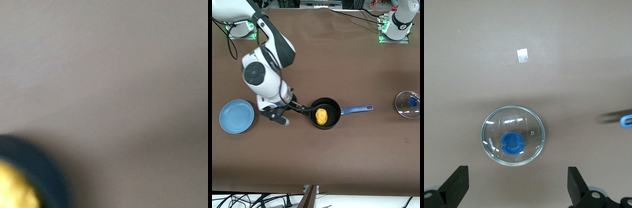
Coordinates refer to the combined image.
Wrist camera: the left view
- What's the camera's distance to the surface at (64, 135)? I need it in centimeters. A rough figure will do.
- 37 cm.
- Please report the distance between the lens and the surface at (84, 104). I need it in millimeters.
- 364 mm.
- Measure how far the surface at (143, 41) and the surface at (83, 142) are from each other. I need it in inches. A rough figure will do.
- 5 in.
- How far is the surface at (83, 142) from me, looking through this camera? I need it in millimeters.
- 370 mm.
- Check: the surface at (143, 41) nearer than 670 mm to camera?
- Yes.
